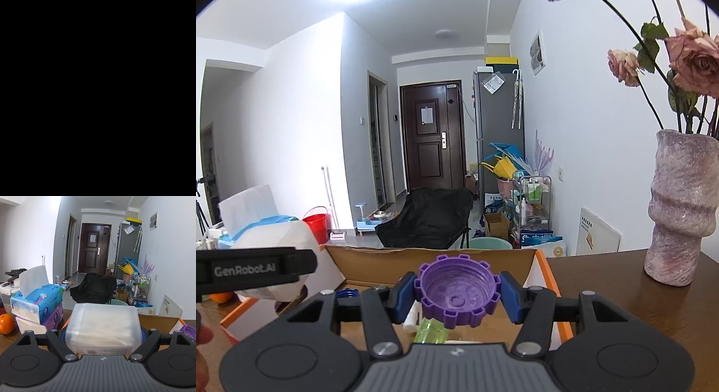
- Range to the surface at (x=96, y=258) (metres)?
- The surface at (x=96, y=258) is at a depth of 4.35 m.
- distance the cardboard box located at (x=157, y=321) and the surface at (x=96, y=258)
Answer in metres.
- Between the cardboard box located at (x=157, y=321) and the surface at (x=96, y=258), the distance is 4.33 m.
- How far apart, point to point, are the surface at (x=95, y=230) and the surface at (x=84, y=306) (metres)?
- The real-world distance between the surface at (x=95, y=230) and the surface at (x=84, y=306) is approximately 4.58 m.
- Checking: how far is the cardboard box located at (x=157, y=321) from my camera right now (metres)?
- The estimated depth of the cardboard box located at (x=157, y=321) from the camera is 0.31 m.
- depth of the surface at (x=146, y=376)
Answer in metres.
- The distance between the lens and the surface at (x=146, y=376) is 0.04 m.
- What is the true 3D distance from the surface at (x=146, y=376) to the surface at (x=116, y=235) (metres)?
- The surface at (x=146, y=376) and the surface at (x=116, y=235) are 4.57 m apart.
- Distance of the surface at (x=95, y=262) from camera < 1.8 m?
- No.
